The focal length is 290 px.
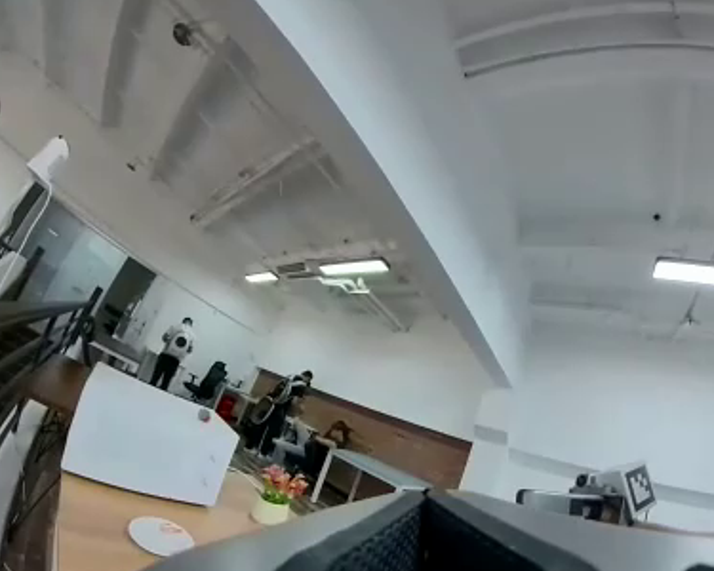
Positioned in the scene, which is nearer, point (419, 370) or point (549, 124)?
point (549, 124)

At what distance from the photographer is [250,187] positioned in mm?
4046

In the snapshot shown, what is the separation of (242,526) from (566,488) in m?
3.030

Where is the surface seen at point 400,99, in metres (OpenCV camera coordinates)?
(0.180, -0.933, 1.355)

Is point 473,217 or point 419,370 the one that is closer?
point 473,217

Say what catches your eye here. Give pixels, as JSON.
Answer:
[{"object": "plate", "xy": [160, 531]}]

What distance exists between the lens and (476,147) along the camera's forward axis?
6.288 ft

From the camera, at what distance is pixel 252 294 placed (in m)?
6.677

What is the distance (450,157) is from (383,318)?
129.83 inches

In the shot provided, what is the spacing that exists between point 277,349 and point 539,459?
5466mm

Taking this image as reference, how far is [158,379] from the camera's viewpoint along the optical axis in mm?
4356

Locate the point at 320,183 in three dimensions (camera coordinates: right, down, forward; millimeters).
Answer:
(-456, -1240, 3568)

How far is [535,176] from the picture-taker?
2073 millimetres

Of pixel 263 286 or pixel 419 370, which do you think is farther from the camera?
pixel 263 286

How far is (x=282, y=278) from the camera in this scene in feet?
16.360

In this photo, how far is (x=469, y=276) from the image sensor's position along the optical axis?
6.037ft

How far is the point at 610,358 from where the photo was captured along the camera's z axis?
2.368m

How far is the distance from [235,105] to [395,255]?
2.661 meters
